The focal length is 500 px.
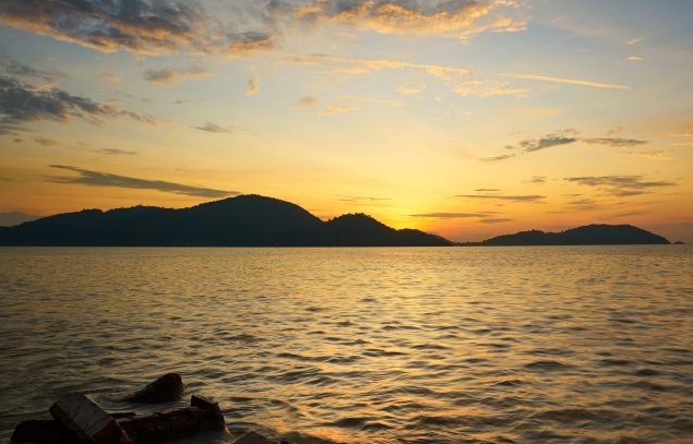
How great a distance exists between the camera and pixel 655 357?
58.8 ft

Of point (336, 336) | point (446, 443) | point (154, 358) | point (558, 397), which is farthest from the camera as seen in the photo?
point (336, 336)

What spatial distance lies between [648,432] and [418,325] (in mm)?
17566

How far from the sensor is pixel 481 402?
14.1m

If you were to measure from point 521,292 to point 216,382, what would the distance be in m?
35.0

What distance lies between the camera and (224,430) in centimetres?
1268

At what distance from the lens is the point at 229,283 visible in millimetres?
63372

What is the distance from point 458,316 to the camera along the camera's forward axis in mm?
31314

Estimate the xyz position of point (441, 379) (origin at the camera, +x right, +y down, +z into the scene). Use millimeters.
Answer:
(3199, 5096, 16718)

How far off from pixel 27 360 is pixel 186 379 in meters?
7.53

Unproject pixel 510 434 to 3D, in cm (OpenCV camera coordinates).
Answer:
(378, 481, 1157)

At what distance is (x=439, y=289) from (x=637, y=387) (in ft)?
128

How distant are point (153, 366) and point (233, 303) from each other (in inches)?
817

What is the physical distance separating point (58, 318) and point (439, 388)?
2655 cm

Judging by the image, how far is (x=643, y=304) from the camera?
33.2m

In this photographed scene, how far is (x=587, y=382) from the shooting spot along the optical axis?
1523cm

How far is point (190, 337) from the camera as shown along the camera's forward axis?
26.0 metres

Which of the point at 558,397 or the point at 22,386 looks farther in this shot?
the point at 22,386

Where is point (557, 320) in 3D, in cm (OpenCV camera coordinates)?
(1208, 561, 2797)

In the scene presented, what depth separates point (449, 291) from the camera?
50.3 m

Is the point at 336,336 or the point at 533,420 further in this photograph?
the point at 336,336

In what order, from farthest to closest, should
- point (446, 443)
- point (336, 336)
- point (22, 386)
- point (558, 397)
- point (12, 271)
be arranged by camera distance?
point (12, 271) > point (336, 336) > point (22, 386) > point (558, 397) > point (446, 443)
